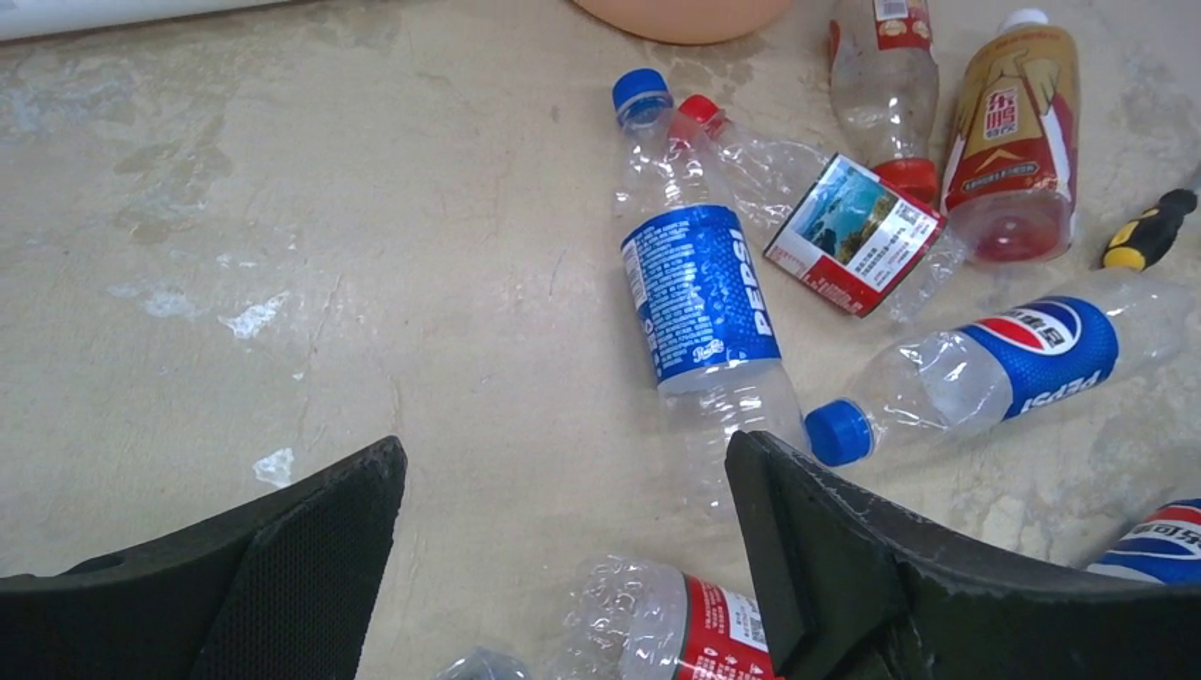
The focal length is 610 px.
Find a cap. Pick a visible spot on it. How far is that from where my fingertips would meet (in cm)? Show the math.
Where the fingertips would meet: pixel (577, 445), depth ≈ 14.8 cm
Cap: pixel (836, 424), depth ≈ 28.8 cm
Forward = object depth - fingertip depth = 28.8 - 14.8 = 14.0 cm
Right of the fingertips ≈ 11.5 cm
Down from the fingertips ≈ 1.3 cm
Straight-line distance = √(forward² + right² + down²) = √(14.0² + 11.5² + 1.3²) = 18.2 cm
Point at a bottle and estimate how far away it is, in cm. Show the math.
Pixel: (960, 378)
Opposite edges: (982, 319), (1017, 415)
Size in pixels = √((1017 - 982)² + (415 - 319)²) = 102 px
True size ≈ 5.1 cm
Depth = focal length × true size / size in pixels = 610 × 5.1 / 102 = 30.5 cm
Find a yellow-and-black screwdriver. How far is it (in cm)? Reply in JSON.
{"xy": [1140, 244], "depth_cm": 38.8}
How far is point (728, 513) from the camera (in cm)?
28.8
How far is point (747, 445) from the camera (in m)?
0.14
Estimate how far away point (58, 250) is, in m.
0.27
